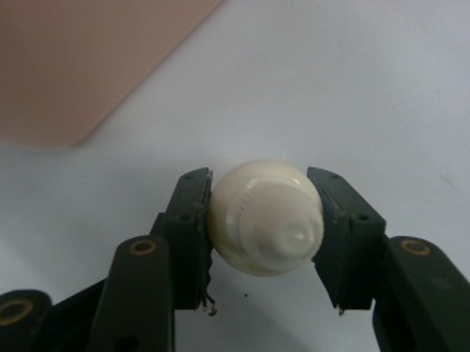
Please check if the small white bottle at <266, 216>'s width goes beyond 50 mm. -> no
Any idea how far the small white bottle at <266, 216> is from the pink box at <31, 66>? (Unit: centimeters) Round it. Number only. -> 12
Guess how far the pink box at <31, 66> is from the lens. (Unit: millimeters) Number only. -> 133
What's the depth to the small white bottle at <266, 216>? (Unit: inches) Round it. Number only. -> 3
